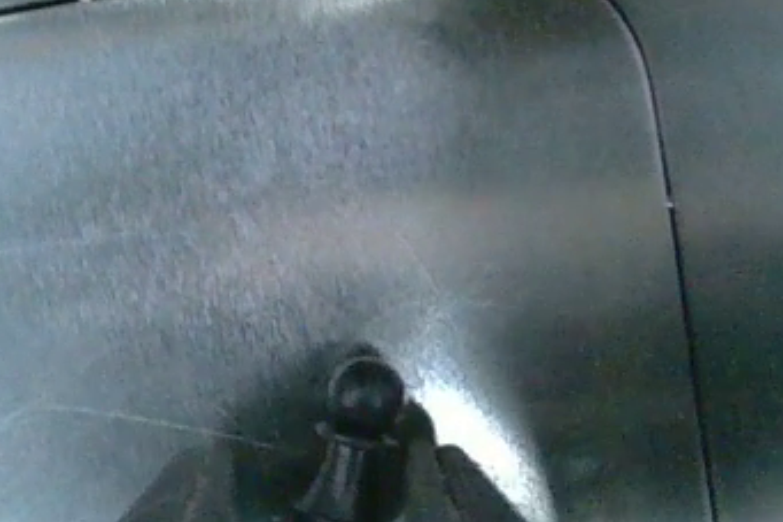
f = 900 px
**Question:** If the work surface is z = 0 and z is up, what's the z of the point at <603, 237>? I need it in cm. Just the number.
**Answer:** 0.0

